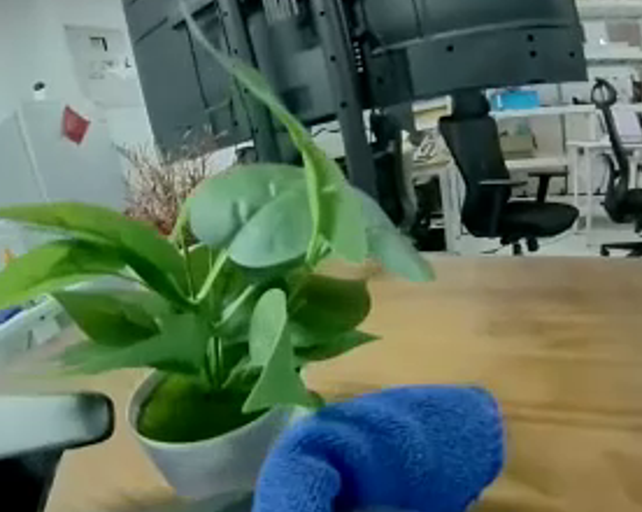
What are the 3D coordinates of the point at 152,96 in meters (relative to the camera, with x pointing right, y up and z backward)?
(-0.541, 0.542, -1.070)

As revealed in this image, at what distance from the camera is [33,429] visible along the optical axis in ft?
0.32

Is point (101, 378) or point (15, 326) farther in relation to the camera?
point (15, 326)

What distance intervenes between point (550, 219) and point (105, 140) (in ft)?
7.42

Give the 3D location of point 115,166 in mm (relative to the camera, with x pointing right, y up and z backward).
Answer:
(-1023, 484, -1624)

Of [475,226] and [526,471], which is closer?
[526,471]

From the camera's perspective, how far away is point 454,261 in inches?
19.75

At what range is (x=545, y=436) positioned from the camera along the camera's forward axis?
0.591 ft

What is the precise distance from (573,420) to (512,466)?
60mm

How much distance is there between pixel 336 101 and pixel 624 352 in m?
0.62

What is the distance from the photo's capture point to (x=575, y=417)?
18.7 centimetres

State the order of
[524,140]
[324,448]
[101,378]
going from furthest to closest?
[524,140] → [101,378] → [324,448]

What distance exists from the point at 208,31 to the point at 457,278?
36.01 inches

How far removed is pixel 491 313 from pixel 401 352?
0.373ft

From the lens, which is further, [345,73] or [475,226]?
[475,226]

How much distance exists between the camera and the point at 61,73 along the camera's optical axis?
174.0cm

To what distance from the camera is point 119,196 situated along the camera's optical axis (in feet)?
5.35

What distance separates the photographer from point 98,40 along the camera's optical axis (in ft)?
6.34

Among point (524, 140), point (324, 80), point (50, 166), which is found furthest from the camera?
point (524, 140)

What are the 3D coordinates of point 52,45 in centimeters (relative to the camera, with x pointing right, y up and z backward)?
(-155.6, 133.9, -168.1)

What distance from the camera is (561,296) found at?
341 mm

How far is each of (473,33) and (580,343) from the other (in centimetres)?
62.3

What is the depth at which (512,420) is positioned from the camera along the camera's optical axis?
20.0 cm
